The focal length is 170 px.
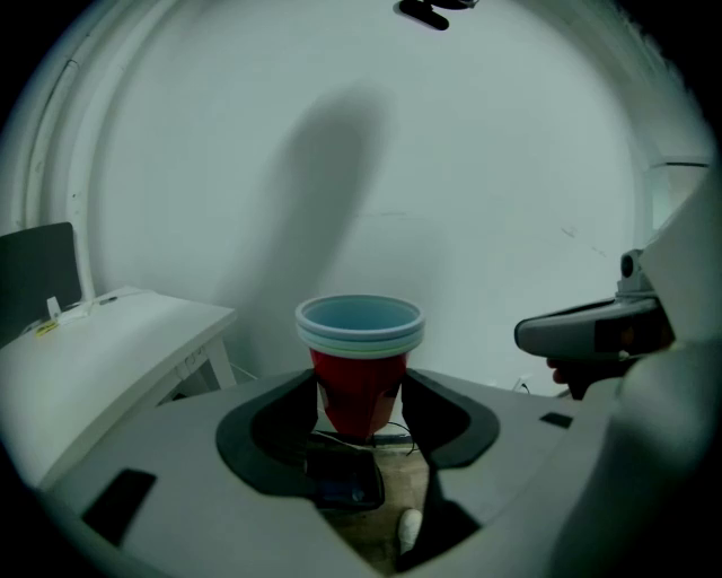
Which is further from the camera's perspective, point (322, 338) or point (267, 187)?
point (267, 187)

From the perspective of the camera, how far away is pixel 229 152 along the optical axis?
29.8cm

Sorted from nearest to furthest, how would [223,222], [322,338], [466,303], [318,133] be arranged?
[322,338], [318,133], [223,222], [466,303]

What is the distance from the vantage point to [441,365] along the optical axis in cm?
51.4

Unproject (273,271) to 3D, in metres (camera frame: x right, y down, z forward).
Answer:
(-0.218, -0.044, 0.395)

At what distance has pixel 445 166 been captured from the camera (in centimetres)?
33.3

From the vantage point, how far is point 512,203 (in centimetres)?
35.1

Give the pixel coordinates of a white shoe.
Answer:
[408, 528]

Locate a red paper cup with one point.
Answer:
(359, 384)

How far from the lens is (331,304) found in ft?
0.340

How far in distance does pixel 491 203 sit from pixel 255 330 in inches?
28.93

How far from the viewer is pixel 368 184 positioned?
348mm

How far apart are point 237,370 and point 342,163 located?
712 millimetres

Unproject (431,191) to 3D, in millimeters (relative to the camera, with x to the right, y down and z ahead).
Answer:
(163, -229, 352)

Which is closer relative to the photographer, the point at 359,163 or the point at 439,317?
the point at 359,163

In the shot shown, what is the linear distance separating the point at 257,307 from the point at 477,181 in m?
0.664

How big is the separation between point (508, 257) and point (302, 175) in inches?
22.87

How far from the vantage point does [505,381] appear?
0.558m

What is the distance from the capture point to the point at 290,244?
379 mm
